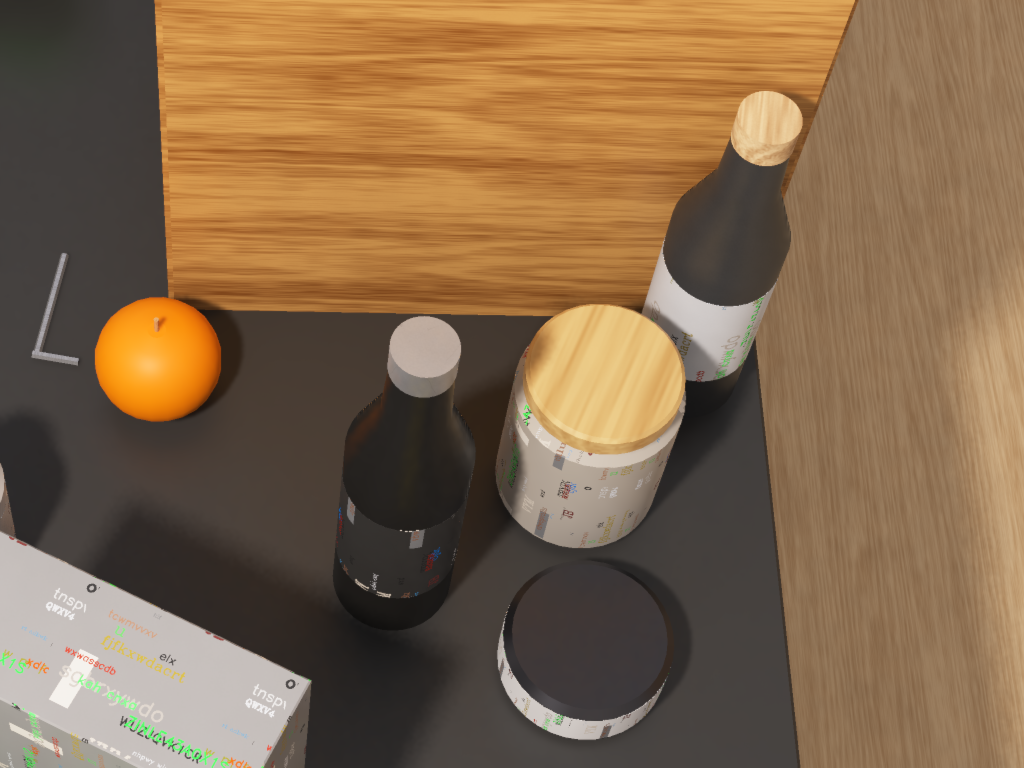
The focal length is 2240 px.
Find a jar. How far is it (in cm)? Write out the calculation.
Location: (590, 425)
Edge pixels: (509, 401), (670, 450)
Span in pixels = sqrt((670 - 509)**2 + (450 - 401)**2) = 168 px
Physical span ~ 8.2 cm
Depth = focal length * physical span / span in pixels = 2240 * 8.2 / 168 = 109.3 cm
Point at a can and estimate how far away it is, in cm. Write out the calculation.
Location: (585, 650)
Edge pixels: (557, 734), (613, 566)
Span in pixels = sqrt((613 - 557)**2 + (734 - 566)**2) = 177 px
Physical span ~ 8.8 cm
Depth = focal length * physical span / span in pixels = 2240 * 8.8 / 177 = 111.4 cm
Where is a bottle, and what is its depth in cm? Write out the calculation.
Location: (405, 484)
Edge pixels: (343, 466), (470, 479)
Span in pixels = sqrt((470 - 343)**2 + (479 - 466)**2) = 128 px
Physical span ~ 5.8 cm
Depth = focal length * physical span / span in pixels = 2240 * 5.8 / 128 = 101.5 cm
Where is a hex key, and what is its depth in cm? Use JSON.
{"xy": [48, 316], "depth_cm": 118.8}
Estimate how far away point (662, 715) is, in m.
1.118
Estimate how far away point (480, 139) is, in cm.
107.9
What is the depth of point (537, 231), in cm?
115.2
